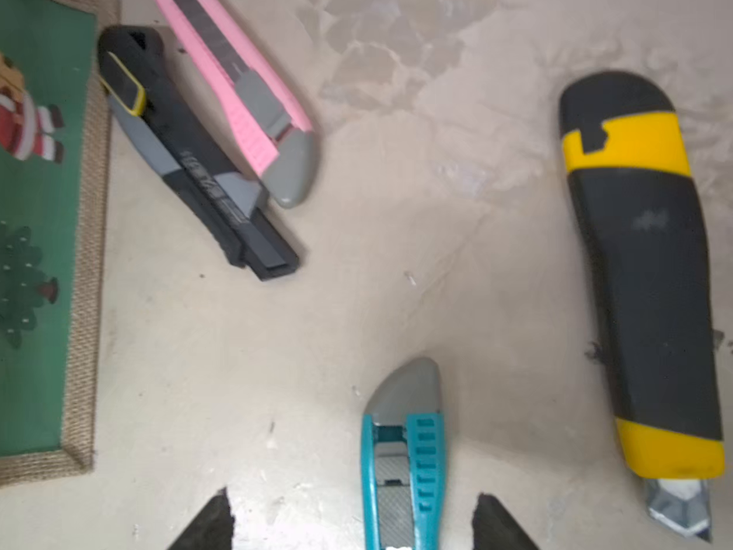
**Figure out the distance from the fingertips to the black-and-yellow knife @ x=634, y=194. I need it in cm. Answer in JSON.**
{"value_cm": 14.2}

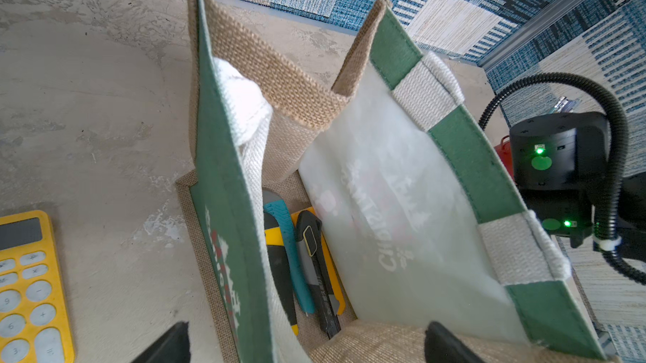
**Figure out the distance from the fingertips to the yellow calculator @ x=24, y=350. I need it in cm. Answer in JSON.**
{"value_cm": 26.4}

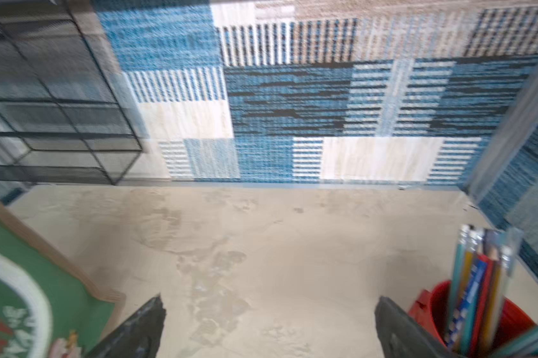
**Figure out the distance from the fingertips to the red pencil bucket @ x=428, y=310. I need it in cm. Answer in JSON.**
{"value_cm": 20.7}

